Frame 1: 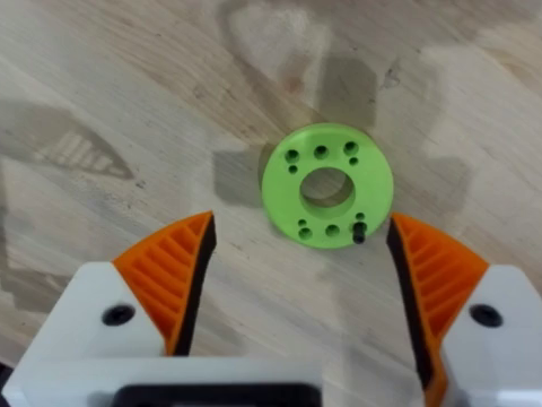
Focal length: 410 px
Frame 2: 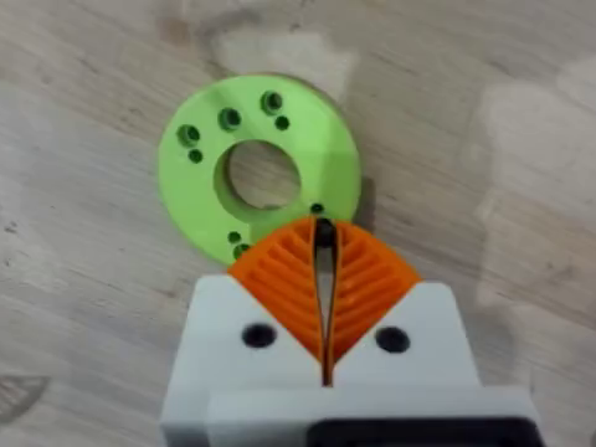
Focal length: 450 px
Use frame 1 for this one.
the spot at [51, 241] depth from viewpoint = 0.333 m.
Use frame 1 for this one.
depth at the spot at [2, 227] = 0.330 m.
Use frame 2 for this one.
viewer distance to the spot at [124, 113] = 0.213 m.
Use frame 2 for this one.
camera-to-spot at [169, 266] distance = 0.239 m.
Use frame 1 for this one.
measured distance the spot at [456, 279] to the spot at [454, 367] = 0.034 m.
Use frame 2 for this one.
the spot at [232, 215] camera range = 0.207 m.
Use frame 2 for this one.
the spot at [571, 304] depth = 0.233 m.
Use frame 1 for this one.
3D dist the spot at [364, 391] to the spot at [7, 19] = 0.403 m.
